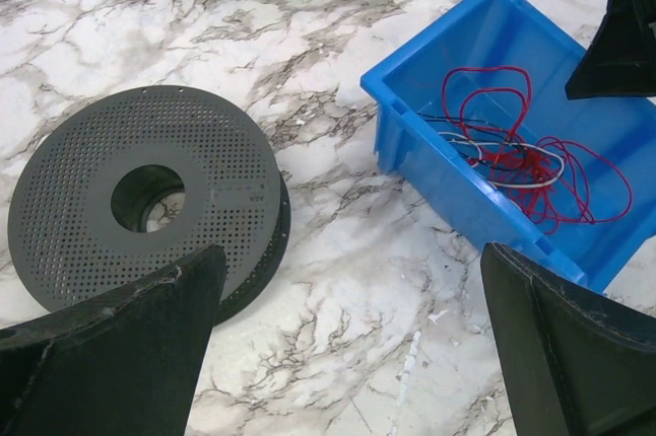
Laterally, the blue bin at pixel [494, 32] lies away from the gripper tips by 112mm right.
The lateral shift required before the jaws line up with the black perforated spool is 164mm left.
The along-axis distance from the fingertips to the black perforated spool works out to 178mm.
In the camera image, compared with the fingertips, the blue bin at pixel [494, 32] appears higher.
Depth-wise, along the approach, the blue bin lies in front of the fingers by 274mm.
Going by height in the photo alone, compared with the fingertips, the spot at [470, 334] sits lower.
